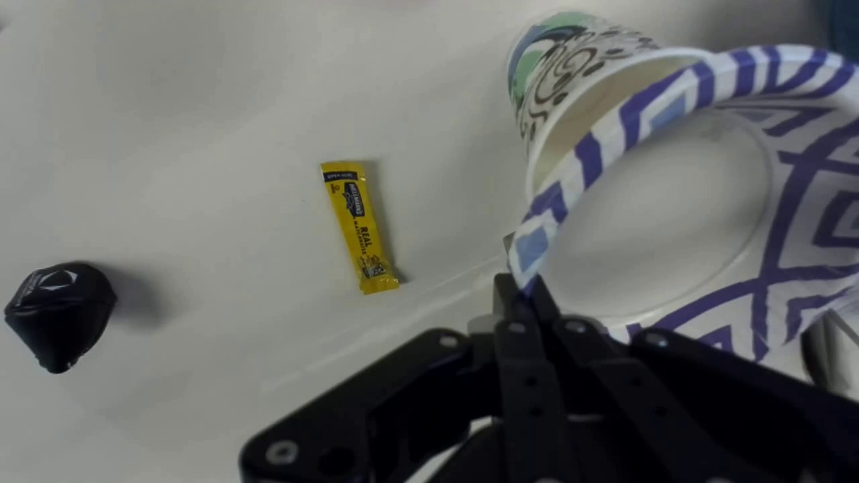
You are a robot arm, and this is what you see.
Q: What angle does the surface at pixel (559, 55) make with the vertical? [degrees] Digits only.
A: 9
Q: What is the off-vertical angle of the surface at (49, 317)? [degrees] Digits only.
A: 62
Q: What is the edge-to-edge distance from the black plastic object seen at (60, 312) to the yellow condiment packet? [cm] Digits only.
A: 16.2
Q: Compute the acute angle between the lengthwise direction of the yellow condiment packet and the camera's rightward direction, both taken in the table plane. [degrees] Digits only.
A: 79
